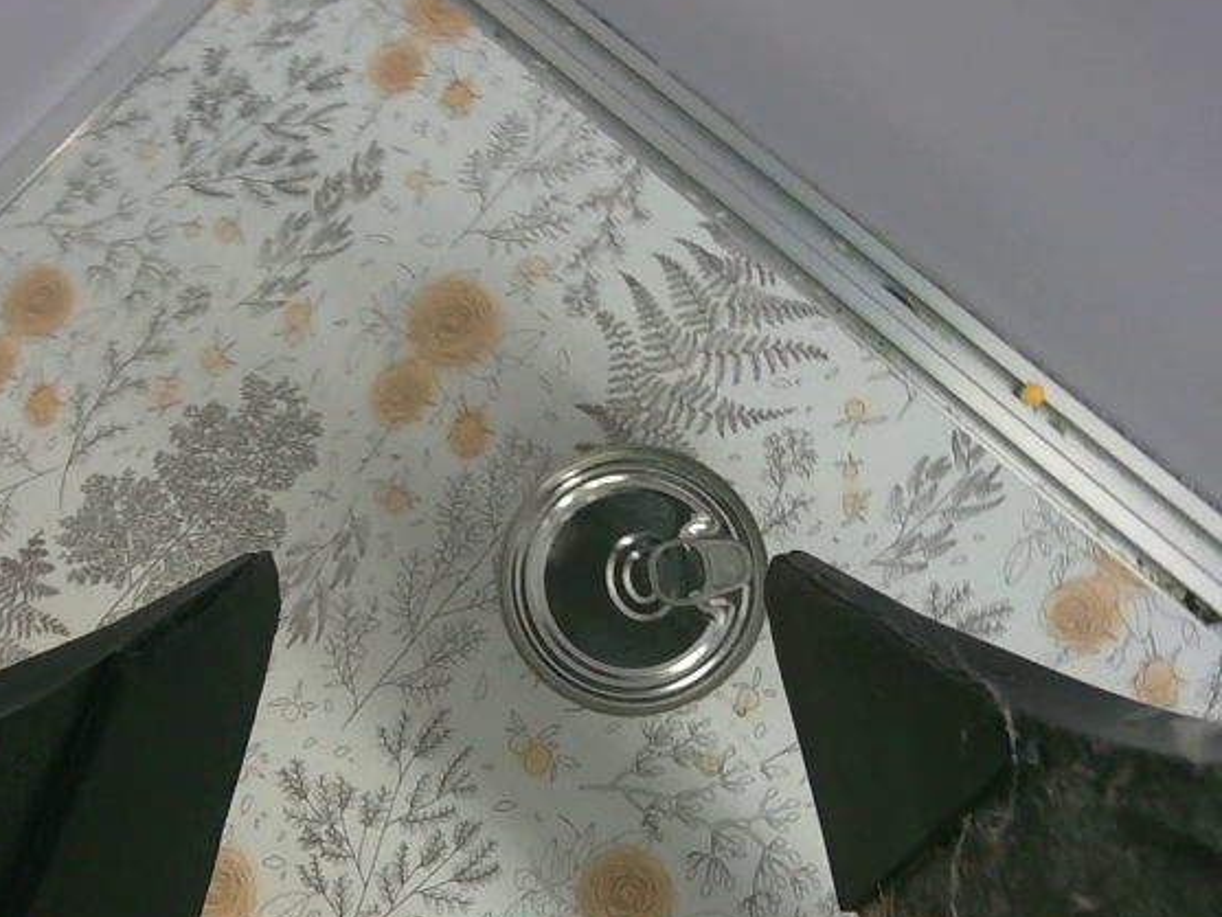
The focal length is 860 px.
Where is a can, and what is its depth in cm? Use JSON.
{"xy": [635, 560], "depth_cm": 27.4}
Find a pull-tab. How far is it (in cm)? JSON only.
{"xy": [692, 571], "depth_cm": 27.3}
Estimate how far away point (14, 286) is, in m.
0.447
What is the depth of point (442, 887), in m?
0.367
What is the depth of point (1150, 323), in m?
0.324
